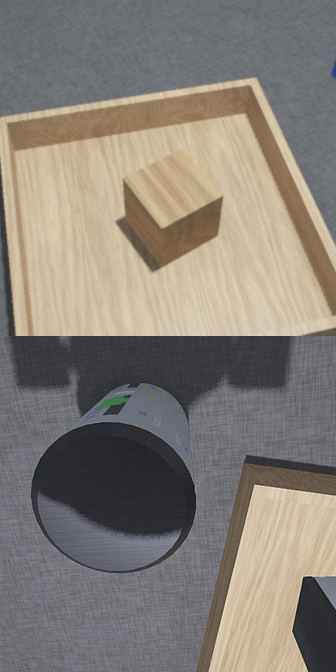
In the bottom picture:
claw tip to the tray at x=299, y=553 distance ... 23 cm.
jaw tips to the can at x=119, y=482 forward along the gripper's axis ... 6 cm.
